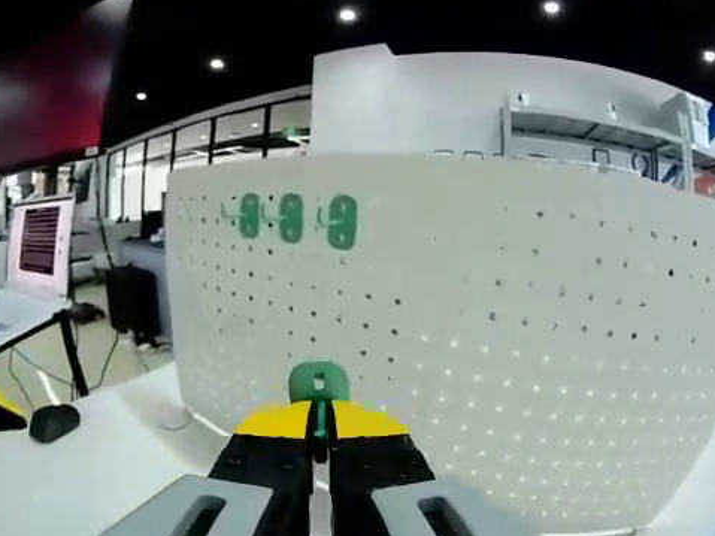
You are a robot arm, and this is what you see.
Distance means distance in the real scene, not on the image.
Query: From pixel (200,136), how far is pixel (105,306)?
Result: Approx. 294.4cm.
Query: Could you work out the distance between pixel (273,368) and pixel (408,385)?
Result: Approx. 14.6cm.
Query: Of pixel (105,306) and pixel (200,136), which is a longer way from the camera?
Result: Pixel (200,136).
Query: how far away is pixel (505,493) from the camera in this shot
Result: Approx. 23.0cm.
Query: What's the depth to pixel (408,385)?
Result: Approx. 25.8cm.
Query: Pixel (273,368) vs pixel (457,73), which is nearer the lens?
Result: Pixel (273,368).
